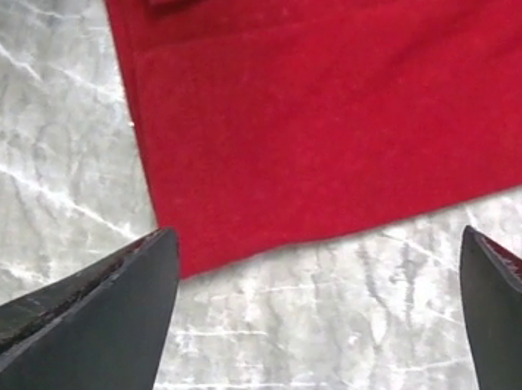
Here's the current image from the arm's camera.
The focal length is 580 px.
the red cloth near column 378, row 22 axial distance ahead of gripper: 0.15 metres
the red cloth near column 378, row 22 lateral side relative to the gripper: right
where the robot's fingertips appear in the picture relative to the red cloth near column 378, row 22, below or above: below
